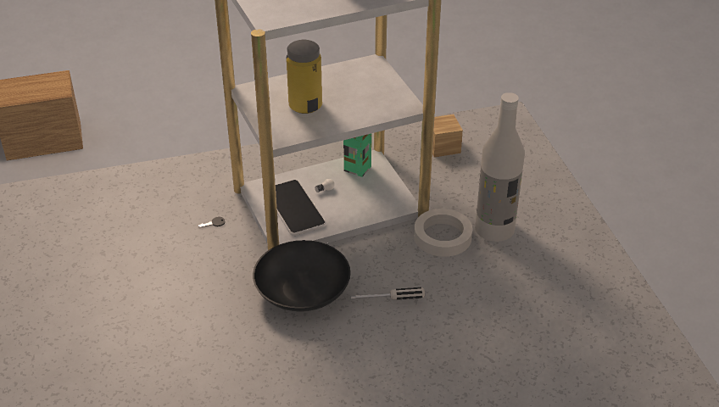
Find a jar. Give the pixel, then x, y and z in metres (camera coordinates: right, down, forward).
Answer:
[304, 76], at (-0.094, -0.219, 1.757)

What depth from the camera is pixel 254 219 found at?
196.7 cm

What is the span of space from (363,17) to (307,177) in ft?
1.597

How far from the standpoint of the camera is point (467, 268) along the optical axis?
6.123ft

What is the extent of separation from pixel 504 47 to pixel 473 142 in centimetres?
183.4

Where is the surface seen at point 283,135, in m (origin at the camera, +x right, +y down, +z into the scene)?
(-0.132, -0.118, 1.764)

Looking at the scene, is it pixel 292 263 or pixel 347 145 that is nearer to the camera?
pixel 292 263

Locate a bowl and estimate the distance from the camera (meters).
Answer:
(301, 275), 1.846 meters

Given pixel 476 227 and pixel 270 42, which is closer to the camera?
pixel 476 227

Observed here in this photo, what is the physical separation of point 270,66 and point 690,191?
1.568 meters

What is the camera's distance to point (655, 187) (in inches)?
128.00

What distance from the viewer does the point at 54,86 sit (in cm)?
330.5

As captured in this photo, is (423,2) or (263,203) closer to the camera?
(423,2)

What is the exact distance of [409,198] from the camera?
1993 mm

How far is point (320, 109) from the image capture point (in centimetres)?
182.3

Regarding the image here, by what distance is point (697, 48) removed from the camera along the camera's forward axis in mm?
3897

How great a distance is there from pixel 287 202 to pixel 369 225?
0.169 metres

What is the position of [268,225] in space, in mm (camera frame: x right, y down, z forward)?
(-163, 39, 1823)

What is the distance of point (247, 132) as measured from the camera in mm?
3478
